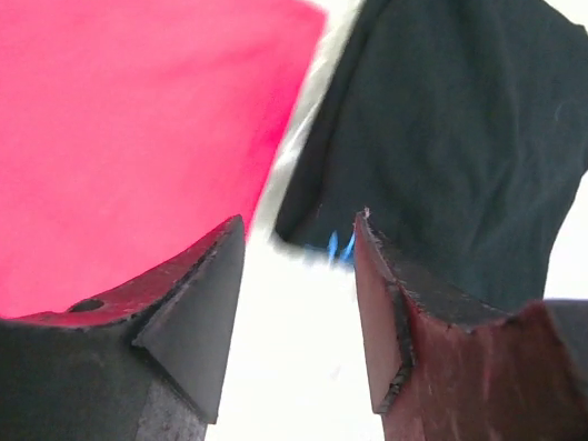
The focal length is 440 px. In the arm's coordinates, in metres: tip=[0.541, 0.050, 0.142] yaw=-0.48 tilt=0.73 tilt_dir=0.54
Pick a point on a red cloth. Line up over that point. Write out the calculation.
Red cloth: pixel (125, 74)
Spot straight below the gripper: (218, 152)
Offset right in the picture ≈ -0.045 m
Offset up in the picture ≈ 0.046 m
Picture right, in the arm's axes = (cos(yaw), sin(yaw)) = (cos(-0.48), sin(-0.48)) = (0.887, -0.462)
Picture up, in the arm's axes = (-sin(yaw), cos(yaw)) = (0.462, 0.887)
Move = offset right × picture right + offset up × picture up = -0.045 × (0.887, -0.462) + 0.046 × (0.462, 0.887) = (-0.019, 0.062) m
New position = tip + move = (0.541, 0.050) + (-0.019, 0.062) = (0.522, 0.112) m
Length of the move = √((-0.019)² + 0.062²) = 0.065 m
Lined up before moving (within 0.02 m)? 0.065 ≥ 0.02, so no
